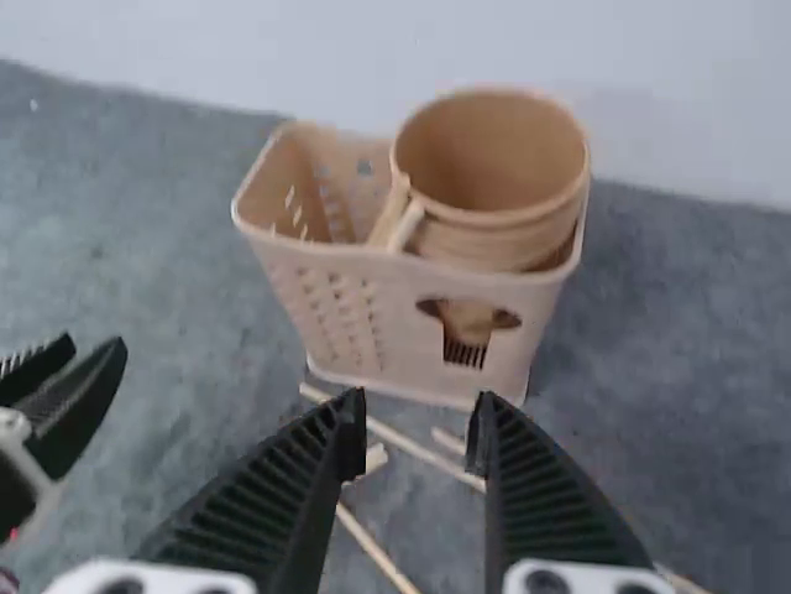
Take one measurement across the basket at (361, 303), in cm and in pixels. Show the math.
Physical span ~ 15.1 cm
Edge pixels: (233, 219), (545, 322)
Span in pixels = sqrt((545 - 233)**2 + (322 - 219)**2) = 329 px
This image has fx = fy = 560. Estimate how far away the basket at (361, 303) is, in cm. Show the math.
Distance from the camera = focal length * physical span / span in pixels = 560 * 15.1 / 329 = 25.7 cm
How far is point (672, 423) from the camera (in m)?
0.337
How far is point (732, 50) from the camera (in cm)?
35.0
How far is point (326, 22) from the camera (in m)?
0.444
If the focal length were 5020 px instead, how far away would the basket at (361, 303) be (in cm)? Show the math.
Distance from the camera = focal length * physical span / span in pixels = 5020 * 15.1 / 329 = 230.4 cm
